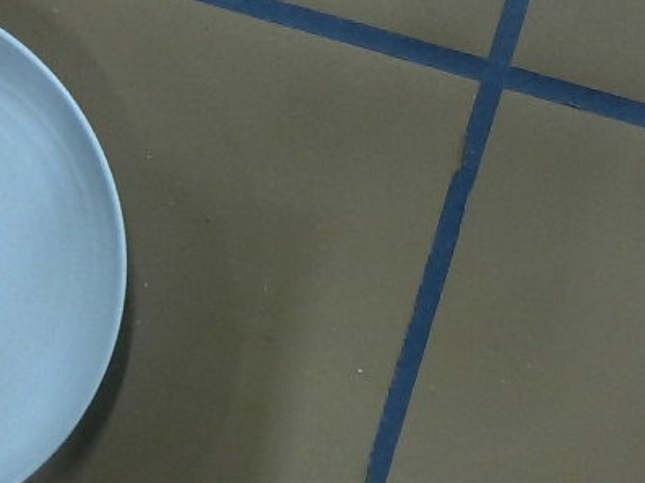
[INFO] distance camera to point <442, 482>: 33.3 cm
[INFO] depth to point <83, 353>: 32.3 cm
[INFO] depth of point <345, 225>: 32.8 cm
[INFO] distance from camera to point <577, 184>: 32.1 cm
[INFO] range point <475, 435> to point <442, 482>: 2.5 cm
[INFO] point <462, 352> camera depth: 32.8 cm
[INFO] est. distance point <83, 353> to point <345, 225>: 12.3 cm
